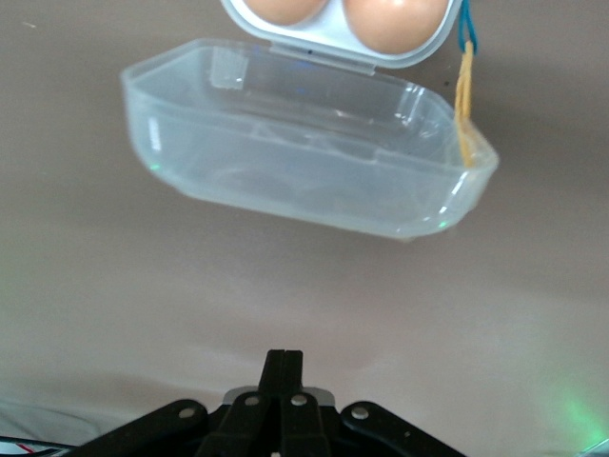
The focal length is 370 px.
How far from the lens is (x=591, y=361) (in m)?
0.36

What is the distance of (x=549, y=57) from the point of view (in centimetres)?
19.3

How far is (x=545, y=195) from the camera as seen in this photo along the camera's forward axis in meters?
0.25

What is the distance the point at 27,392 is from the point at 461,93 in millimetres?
575

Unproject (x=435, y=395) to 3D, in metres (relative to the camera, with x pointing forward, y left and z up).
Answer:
(0.413, -0.144, -0.184)

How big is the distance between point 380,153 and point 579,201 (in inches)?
7.62

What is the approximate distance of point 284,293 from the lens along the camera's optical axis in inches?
12.58

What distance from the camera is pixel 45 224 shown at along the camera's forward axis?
11.18 inches

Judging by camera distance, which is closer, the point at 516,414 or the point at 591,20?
the point at 591,20

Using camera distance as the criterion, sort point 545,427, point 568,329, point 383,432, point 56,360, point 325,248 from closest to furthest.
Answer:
point 383,432, point 325,248, point 568,329, point 56,360, point 545,427

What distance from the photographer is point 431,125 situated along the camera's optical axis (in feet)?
0.65

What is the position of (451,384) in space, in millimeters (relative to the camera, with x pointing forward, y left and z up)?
(396, -156, -164)

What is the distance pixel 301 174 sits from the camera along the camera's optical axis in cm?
12.9

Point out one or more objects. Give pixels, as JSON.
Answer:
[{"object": "yellow string", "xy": [464, 109]}, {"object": "clear lid", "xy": [304, 157]}]

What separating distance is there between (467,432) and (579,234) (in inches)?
12.79

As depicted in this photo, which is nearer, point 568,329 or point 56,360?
point 568,329

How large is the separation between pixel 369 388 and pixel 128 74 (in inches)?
14.73

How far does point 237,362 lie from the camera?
39.0 cm
